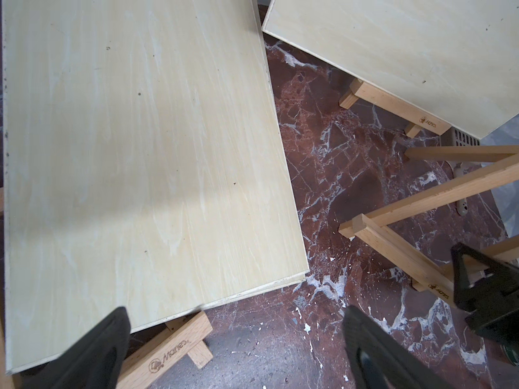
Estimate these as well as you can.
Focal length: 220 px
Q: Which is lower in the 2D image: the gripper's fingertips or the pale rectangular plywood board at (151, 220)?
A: the gripper's fingertips
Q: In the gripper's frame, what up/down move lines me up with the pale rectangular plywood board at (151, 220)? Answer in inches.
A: 1.4 down
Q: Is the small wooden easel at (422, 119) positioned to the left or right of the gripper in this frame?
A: right
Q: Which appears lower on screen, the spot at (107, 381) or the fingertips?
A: the spot at (107, 381)
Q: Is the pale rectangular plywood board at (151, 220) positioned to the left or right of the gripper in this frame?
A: left
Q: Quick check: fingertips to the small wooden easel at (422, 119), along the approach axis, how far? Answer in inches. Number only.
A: 12.6
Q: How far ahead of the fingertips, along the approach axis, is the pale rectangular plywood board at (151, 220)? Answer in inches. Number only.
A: 4.9
